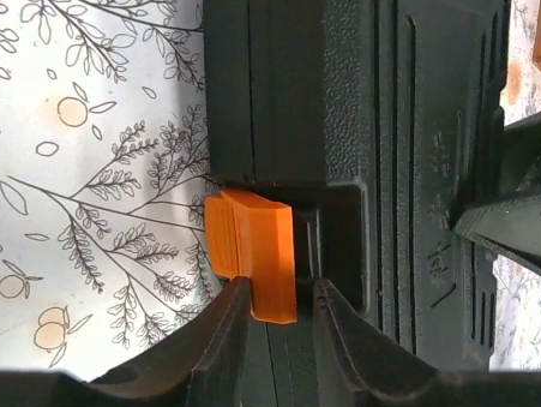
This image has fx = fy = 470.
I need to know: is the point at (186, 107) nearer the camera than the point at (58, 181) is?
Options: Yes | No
No
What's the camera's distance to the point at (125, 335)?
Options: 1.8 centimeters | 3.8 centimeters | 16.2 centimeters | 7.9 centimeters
16.2 centimeters
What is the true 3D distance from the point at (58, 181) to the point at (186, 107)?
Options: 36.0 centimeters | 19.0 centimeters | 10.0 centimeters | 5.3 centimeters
5.3 centimeters
